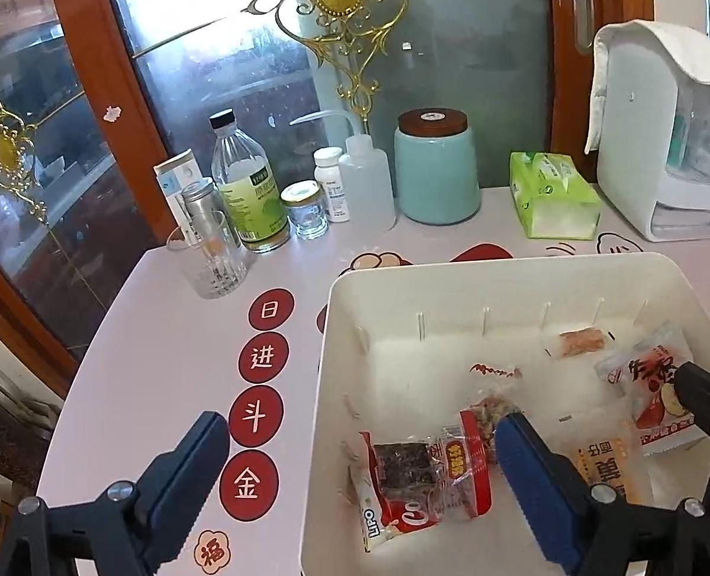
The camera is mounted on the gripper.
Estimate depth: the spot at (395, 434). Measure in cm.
27.4 cm.
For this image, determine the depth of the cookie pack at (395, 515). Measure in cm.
21.1 cm.
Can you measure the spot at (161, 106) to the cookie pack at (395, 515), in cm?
Just about 58.1 cm.
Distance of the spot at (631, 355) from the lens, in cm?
It's roughly 24.0 cm from the lens.
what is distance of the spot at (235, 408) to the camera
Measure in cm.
Maybe 31.9 cm.
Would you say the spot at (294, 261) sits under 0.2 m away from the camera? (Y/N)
N
